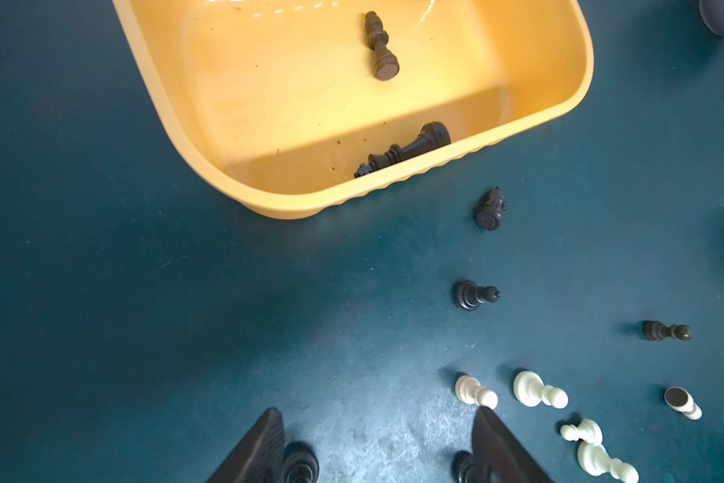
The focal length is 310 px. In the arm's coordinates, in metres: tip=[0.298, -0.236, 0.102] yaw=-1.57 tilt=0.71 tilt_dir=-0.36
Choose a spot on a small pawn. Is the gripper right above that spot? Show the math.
Small pawn: pixel (533, 393)
Spot straight below the gripper: (331, 380)
Error right in the picture ≈ 0.130 m
Error up in the picture ≈ -0.012 m
Picture right, in the arm's axes = (cos(yaw), sin(yaw)) = (cos(-1.57), sin(-1.57)) = (0.001, -1.000)
Picture up, in the arm's axes = (-sin(yaw), cos(yaw)) = (1.000, 0.001)
Move = error right * picture right + error up * picture up = 0.130 * (0.001, -1.000) + (-0.012) * (1.000, 0.001) = (-0.012, -0.130) m
New position = tip + move = (0.298, -0.236) + (-0.012, -0.130) = (0.286, -0.366) m
Distance to move = sqrt((-0.012)^2 + (-0.130)^2) = 0.131 m
Lined up (within 0.02 m)? 0.131 >= 0.02, so no
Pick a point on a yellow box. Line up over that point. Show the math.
Yellow box: pixel (273, 104)
Spot straight below the gripper: (331, 380)
Error right in the picture ≈ -0.041 m
Error up in the picture ≈ 0.155 m
Picture right, in the arm's axes = (cos(yaw), sin(yaw)) = (cos(-1.57), sin(-1.57)) = (0.001, -1.000)
Picture up, in the arm's axes = (-sin(yaw), cos(yaw)) = (1.000, 0.001)
Move = error right * picture right + error up * picture up = -0.041 * (0.001, -1.000) + 0.155 * (1.000, 0.001) = (0.155, 0.041) m
New position = tip + move = (0.298, -0.236) + (0.155, 0.041) = (0.453, -0.195) m
Distance to move = sqrt(0.155^2 + 0.041^2) = 0.160 m
Lined up before moving (within 0.02 m)? 0.160 >= 0.02, so no
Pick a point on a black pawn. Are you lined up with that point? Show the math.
Black pawn: pixel (471, 295)
Spot straight below the gripper: (331, 380)
Error right in the picture ≈ 0.088 m
Error up in the picture ≈ 0.047 m
Picture right, in the arm's axes = (cos(yaw), sin(yaw)) = (cos(-1.57), sin(-1.57)) = (0.001, -1.000)
Picture up, in the arm's axes = (-sin(yaw), cos(yaw)) = (1.000, 0.001)
Move = error right * picture right + error up * picture up = 0.088 * (0.001, -1.000) + 0.047 * (1.000, 0.001) = (0.047, -0.088) m
New position = tip + move = (0.298, -0.236) + (0.047, -0.088) = (0.345, -0.324) m
Distance to move = sqrt(0.047^2 + (-0.088)^2) = 0.100 m
Lined up (within 0.02 m)? 0.100 >= 0.02, so no
